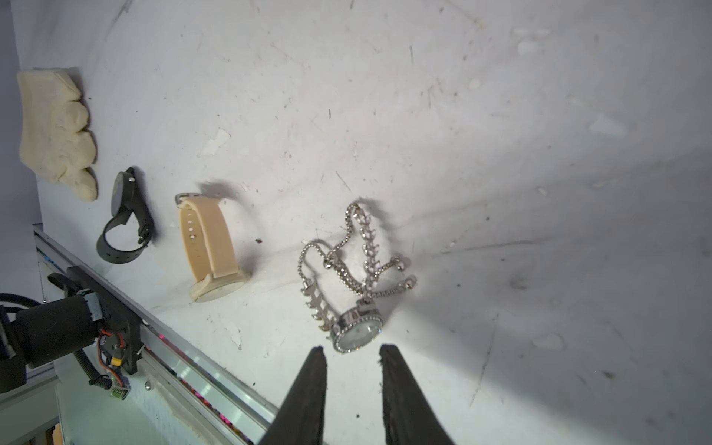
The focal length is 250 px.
With one ping from a sonar on the camera, would it pick up the echo off the beige watch at 218,274 after the one off the black watch at 127,201?
Options: yes | no
no

Pulling the beige watch at 218,274 toward the side edge of the photo it's farthest from: left or right?
Options: left | right
right

Suppose a depth sensor read the beige watch at 218,274 as exactly as far away as the black watch at 127,201, and the reading for the black watch at 127,201 was accurate. Was the reading for the beige watch at 218,274 too low or too high?
Options: too high | too low
too high

Which side edge of the frame is the beige watch at 218,274 closest to: left or right?
Options: left | right
left

If the photo were mistakenly rotated 180 degrees and then flipped left-to-right, which side of centre would the black watch at 127,201 be on, left or right?
Options: right | left
left

